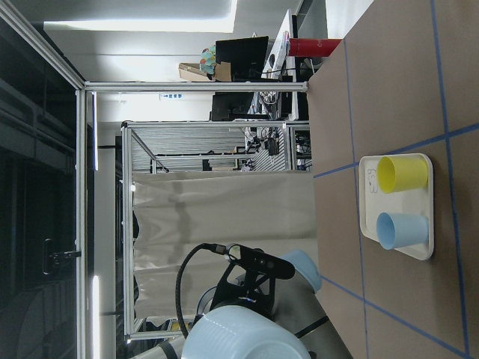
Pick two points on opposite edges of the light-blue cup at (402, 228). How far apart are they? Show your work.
Actual size ≈ 6.5 cm
Opposite edges: (402, 213), (402, 246)
Size in pixels = 246 − 213 = 33 px
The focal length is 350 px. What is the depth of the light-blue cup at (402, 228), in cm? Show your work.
Distance from the camera = focal length × actual size / size in pixels = 350 × 6.5 / 33 = 68.9 cm
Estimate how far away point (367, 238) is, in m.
0.966
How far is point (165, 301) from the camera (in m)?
1.898
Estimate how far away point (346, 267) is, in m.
1.120
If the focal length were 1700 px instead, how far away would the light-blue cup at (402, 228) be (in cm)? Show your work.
Distance from the camera = focal length × actual size / size in pixels = 1700 × 6.5 / 33 = 334.8 cm
